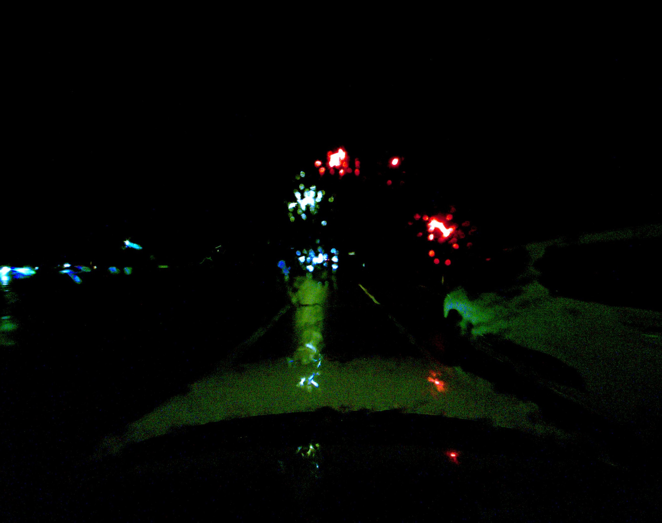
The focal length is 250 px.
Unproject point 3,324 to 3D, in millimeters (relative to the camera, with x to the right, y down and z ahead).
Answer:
(-4590, 874, 3425)

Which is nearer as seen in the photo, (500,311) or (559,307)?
(559,307)

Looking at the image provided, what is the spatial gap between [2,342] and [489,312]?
266 inches

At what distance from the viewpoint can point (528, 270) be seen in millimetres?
2699

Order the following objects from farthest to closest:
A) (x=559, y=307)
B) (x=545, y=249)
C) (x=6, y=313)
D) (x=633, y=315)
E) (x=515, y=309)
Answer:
(x=6, y=313), (x=515, y=309), (x=545, y=249), (x=559, y=307), (x=633, y=315)

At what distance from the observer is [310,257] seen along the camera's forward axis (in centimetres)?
3206

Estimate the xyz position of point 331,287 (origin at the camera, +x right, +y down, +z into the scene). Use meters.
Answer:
(-0.23, 1.50, 13.96)

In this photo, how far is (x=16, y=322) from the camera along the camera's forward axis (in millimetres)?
3502

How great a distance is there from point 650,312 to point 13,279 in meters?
6.90

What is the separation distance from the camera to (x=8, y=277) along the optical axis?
3.54m

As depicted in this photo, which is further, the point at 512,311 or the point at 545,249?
the point at 512,311

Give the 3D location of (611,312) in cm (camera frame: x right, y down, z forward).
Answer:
(210, 40, 188)

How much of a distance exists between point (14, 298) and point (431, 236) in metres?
25.6

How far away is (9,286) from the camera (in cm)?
349

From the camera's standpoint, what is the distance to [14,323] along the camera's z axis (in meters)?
3.56

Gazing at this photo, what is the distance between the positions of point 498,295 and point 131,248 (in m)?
48.4

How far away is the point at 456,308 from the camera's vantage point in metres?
4.21

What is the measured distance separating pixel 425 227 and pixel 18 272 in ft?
88.8

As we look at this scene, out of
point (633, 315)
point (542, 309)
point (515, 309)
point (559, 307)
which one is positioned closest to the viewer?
point (633, 315)

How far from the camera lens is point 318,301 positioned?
363 inches

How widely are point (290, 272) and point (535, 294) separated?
22.5 m

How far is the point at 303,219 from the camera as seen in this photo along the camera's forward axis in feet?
104
